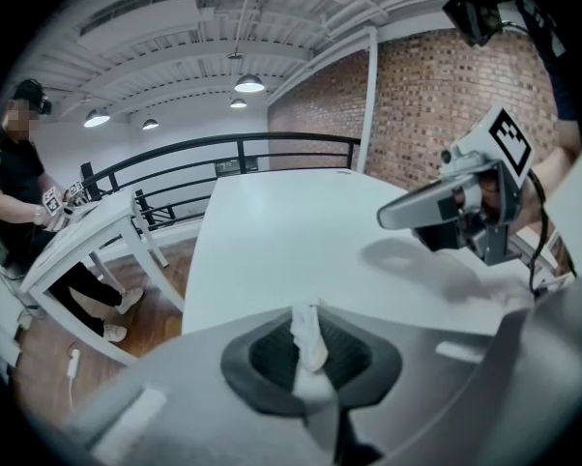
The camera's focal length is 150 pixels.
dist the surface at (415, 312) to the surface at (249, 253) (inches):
7.6
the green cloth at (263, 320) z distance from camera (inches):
Not visible.
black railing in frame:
True.
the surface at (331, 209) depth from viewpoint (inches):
11.1
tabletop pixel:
(294, 250)
